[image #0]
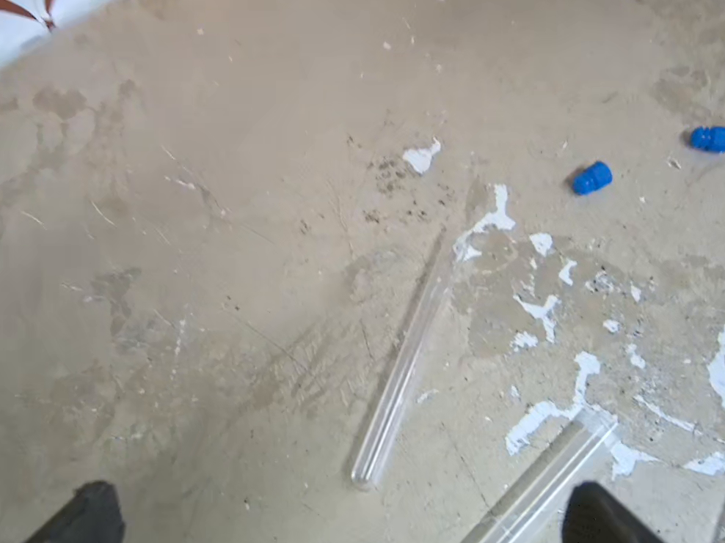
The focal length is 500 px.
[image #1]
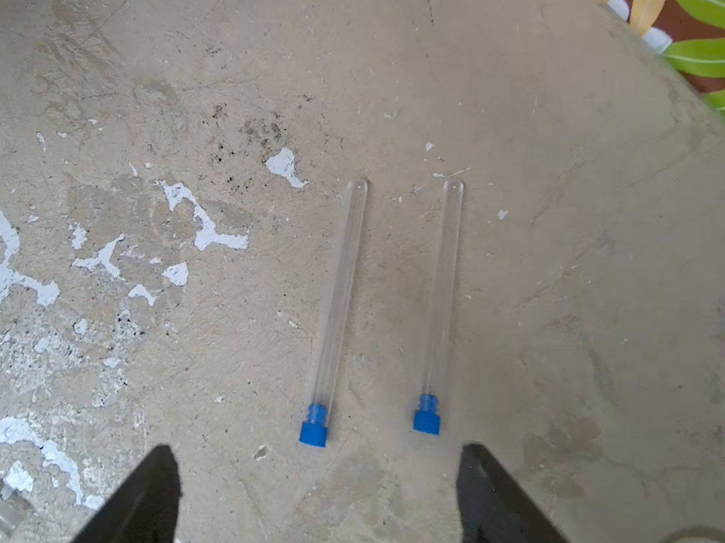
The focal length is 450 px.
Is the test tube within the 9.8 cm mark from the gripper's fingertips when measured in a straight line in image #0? nope
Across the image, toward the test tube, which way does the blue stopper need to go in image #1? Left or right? left
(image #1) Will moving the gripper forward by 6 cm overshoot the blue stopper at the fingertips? nope
